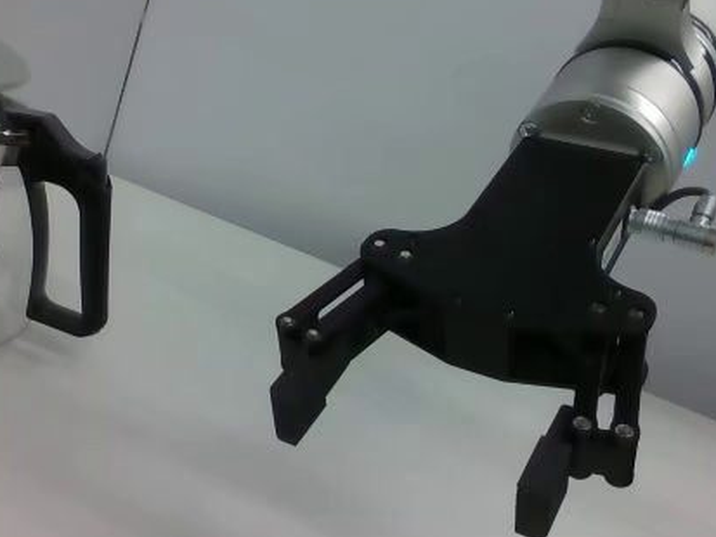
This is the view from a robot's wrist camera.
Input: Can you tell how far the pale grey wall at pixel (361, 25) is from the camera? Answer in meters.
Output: approx. 0.84 m
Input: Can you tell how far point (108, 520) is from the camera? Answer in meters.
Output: approx. 0.42 m
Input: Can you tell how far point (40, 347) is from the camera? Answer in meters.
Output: approx. 0.54 m
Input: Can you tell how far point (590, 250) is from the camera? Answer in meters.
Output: approx. 0.34 m
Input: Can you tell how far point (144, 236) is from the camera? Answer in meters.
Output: approx. 0.76 m
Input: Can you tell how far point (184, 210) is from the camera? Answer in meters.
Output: approx. 0.85 m
